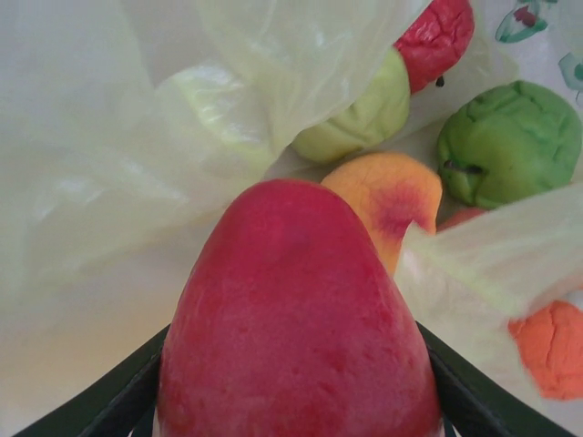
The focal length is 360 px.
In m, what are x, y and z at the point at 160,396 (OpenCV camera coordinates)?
(-0.026, 0.037, 0.073)

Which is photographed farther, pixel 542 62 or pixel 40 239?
pixel 542 62

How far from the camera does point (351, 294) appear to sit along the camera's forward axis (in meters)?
0.07

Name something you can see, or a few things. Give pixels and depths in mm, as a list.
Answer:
- red apple [296, 319]: 70 mm
- green apple [510, 140]: 180 mm

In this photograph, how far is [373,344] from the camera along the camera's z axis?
70mm

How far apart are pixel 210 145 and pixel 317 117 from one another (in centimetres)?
5.9

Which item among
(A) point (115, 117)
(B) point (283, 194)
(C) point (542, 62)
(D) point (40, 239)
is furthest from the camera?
(C) point (542, 62)

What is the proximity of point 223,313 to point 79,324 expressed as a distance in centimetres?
11.9

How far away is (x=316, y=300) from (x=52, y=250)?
14.2cm

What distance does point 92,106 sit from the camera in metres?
0.18

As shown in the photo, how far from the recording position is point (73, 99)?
0.581 ft

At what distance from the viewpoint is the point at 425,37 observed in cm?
17.8

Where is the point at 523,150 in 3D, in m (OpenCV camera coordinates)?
(0.119, -0.033, 0.178)

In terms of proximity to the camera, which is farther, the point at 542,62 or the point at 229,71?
the point at 542,62

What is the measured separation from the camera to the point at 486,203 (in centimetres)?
20.6

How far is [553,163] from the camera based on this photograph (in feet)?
0.58

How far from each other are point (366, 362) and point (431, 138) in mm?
197

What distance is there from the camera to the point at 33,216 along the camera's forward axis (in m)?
0.16
